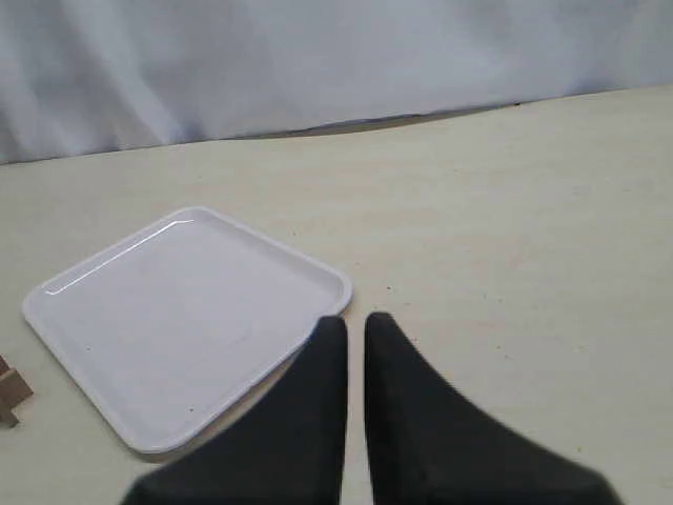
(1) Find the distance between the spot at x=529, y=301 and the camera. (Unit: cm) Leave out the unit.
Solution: 38.5
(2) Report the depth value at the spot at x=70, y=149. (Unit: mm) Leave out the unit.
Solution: 782
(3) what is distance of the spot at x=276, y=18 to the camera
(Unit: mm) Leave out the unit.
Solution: 635
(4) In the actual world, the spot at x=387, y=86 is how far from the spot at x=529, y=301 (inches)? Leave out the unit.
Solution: 14.8
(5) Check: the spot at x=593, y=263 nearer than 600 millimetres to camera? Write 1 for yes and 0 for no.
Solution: 1
